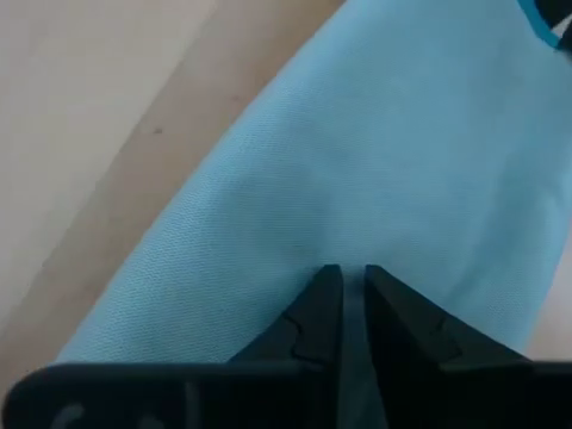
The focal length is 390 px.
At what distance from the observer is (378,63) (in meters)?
0.118

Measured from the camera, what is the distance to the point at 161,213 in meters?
0.093

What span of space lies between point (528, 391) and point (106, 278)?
0.082 m

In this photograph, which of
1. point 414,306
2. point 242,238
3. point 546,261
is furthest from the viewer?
point 546,261

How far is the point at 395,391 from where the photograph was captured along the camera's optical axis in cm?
7.6

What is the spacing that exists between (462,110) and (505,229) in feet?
0.143

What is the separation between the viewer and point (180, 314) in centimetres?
9.1

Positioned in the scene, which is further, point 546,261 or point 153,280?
point 546,261

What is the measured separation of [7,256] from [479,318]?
4.94 inches

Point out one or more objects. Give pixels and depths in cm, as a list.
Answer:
- towel (411,155): 11.9 cm

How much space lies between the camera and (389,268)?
11.3 cm

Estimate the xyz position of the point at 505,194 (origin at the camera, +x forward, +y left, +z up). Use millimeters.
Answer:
(128, -77, 7)

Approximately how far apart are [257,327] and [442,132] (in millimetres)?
85

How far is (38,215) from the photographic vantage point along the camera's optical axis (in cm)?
8.3

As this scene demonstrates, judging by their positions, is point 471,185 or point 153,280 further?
point 471,185

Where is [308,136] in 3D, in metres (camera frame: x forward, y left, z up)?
(0.108, -0.006, 0.022)

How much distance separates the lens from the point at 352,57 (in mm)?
115

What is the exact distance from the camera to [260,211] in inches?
3.96
